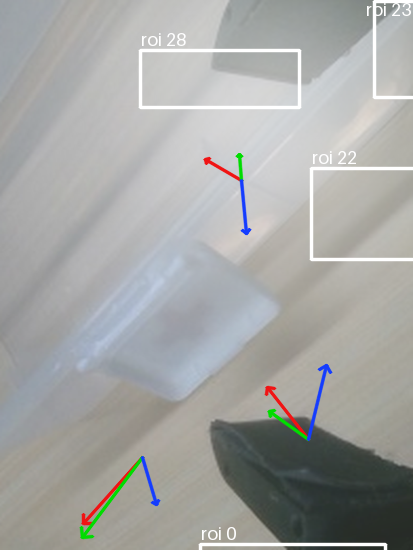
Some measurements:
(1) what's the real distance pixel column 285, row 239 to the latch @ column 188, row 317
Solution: 8.0 centimeters
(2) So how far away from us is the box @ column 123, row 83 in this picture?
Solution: 28.2 centimeters
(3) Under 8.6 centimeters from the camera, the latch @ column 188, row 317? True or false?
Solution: False
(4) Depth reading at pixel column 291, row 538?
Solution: 6.5 centimeters
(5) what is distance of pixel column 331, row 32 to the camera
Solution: 8.7 centimeters
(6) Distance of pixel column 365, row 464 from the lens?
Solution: 7.5 centimeters
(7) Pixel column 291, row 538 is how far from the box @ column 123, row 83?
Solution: 27.4 centimeters
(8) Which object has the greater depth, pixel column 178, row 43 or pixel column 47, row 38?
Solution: Pixel column 47, row 38
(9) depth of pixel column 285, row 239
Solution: 24.0 centimeters
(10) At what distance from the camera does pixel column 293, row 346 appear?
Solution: 23.7 centimeters
